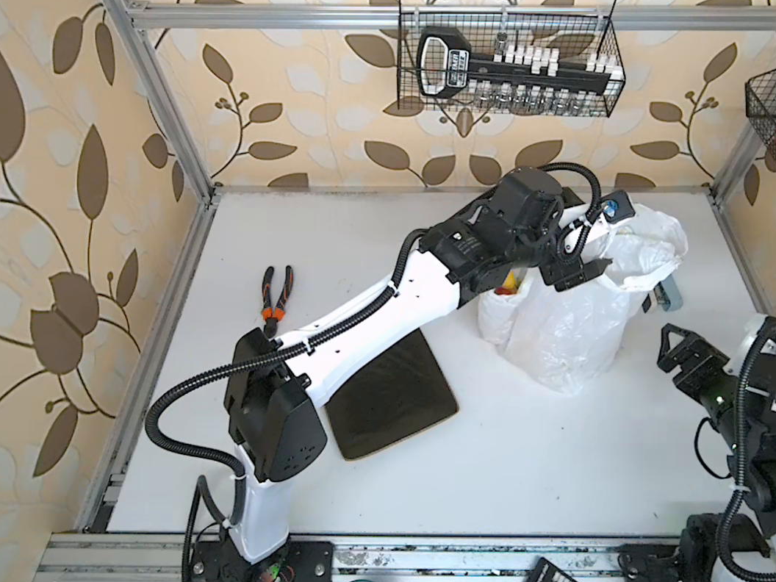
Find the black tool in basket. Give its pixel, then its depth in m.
(447, 68), 0.867 m
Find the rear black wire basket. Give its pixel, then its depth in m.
(560, 65), 0.830 m
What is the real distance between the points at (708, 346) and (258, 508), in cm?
56.5
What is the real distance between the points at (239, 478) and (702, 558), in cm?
56.3
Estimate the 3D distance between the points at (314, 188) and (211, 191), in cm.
24.5
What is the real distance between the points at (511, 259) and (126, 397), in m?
0.793
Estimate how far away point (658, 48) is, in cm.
99.2
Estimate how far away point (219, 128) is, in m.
1.142
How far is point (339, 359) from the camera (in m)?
0.483
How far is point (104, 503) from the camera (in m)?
0.837
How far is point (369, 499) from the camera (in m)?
0.853
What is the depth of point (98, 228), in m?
0.891
